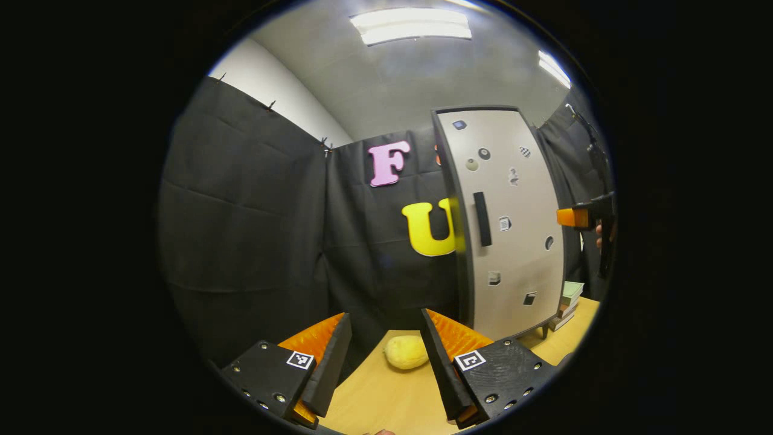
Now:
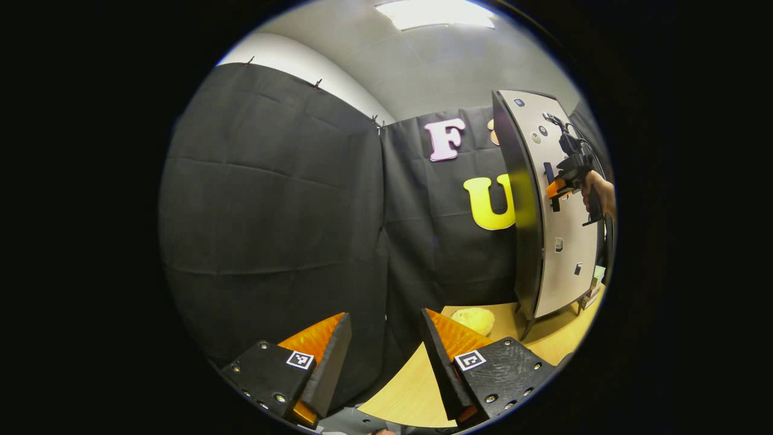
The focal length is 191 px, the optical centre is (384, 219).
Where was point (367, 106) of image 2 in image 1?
[321, 127]
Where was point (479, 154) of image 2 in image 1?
[422, 178]
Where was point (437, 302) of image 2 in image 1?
[380, 327]
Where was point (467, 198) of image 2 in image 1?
[406, 224]
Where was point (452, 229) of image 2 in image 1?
[390, 256]
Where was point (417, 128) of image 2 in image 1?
[362, 152]
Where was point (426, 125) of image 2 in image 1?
[370, 149]
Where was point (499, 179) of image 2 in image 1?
[440, 203]
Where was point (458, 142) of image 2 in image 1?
[400, 166]
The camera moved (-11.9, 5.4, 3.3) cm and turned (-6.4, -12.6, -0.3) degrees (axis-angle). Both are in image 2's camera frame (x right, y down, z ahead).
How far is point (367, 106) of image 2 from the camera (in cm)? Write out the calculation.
In image 1: (321, 127)
Lens distortion: too large to triangulate
Depth by eye ≈ 238.2 cm
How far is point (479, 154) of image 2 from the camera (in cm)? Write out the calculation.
In image 1: (422, 178)
Lens distortion: too large to triangulate
Depth by eye ≈ 103.4 cm
